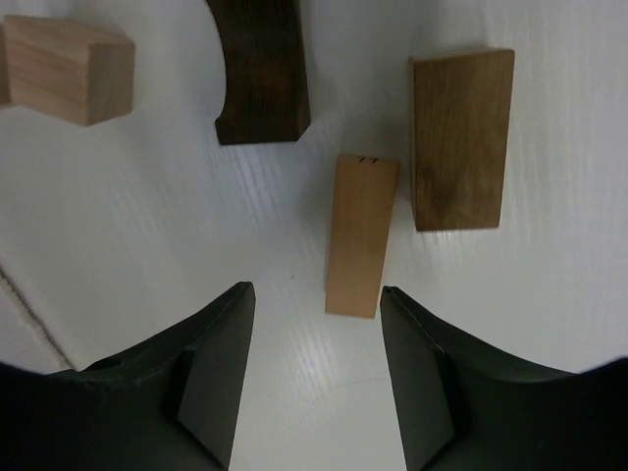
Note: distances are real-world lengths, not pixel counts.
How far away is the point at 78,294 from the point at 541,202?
0.788ft

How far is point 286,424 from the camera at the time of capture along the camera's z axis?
24.5 centimetres

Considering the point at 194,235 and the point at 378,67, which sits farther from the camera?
the point at 194,235

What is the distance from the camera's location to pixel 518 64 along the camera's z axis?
137 mm

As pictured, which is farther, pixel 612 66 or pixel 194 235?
pixel 194 235

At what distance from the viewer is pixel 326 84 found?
149 millimetres

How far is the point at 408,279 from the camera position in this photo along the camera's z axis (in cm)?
18.5

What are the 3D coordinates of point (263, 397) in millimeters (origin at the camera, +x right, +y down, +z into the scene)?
(-36, 97, 237)

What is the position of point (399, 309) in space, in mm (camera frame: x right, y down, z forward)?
(24, 21, 118)

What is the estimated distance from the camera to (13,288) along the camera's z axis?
0.219 metres

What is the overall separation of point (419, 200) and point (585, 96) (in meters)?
0.074

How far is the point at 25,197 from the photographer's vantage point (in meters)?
0.191

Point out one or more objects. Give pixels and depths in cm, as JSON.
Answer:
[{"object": "dark arch", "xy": [260, 69], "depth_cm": 13.1}, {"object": "brown block", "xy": [461, 137], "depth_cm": 12.3}, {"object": "light cube", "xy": [69, 69], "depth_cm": 12.8}, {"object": "tan bar", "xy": [362, 236], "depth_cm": 16.2}]

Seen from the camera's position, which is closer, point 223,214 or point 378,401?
point 223,214

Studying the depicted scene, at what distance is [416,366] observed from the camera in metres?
0.097

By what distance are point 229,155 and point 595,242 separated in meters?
0.162

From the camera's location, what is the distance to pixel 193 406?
0.083 metres

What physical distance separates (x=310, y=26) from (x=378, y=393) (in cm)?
19.0
